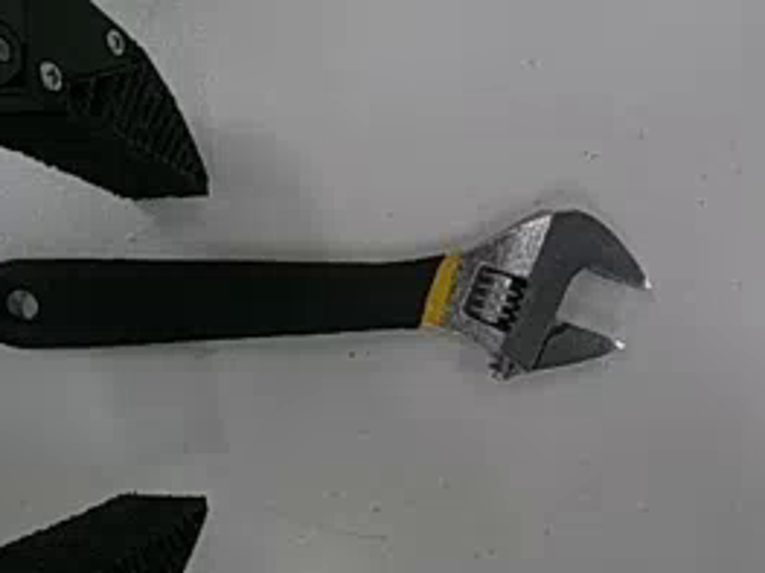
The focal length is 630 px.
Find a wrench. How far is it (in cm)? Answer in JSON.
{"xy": [484, 295], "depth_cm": 18.5}
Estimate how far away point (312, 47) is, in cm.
18.1
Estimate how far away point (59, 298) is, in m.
0.173
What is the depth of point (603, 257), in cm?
18.8
